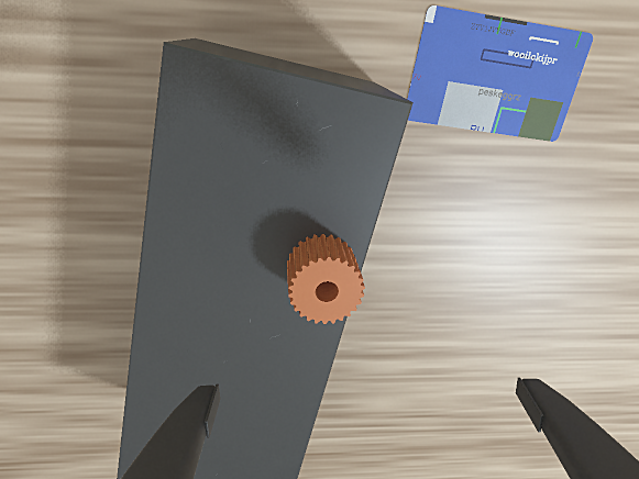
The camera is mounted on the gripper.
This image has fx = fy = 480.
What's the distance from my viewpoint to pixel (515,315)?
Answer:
307 millimeters.
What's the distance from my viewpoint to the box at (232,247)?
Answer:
190 millimeters.
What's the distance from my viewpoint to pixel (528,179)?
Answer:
271 millimeters.
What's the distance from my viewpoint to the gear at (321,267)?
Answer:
173 millimeters.
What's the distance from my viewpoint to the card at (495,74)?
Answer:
246 millimeters.
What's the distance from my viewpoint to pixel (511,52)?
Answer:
243 millimeters.
